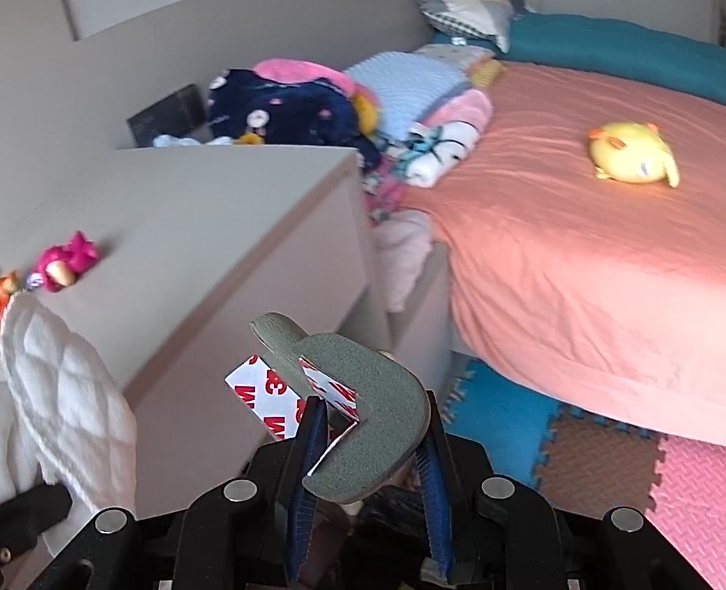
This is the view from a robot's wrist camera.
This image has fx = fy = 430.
Seen from the camera, of the surface at (497, 449) and the surface at (143, 534) the further one is the surface at (497, 449).
distance from the surface at (500, 331) to the surface at (649, 194) is roughly 46 centimeters
From the camera's viewpoint, the closer of the surface at (286, 233) and the surface at (64, 359) is the surface at (64, 359).
Comparing the surface at (500, 331) with the surface at (570, 21), the nearer to the camera is the surface at (500, 331).
The scene depth at the surface at (649, 194) is 76 centimeters.
Going straight from the surface at (143, 534) to the surface at (64, 359) covers 9 centimeters.
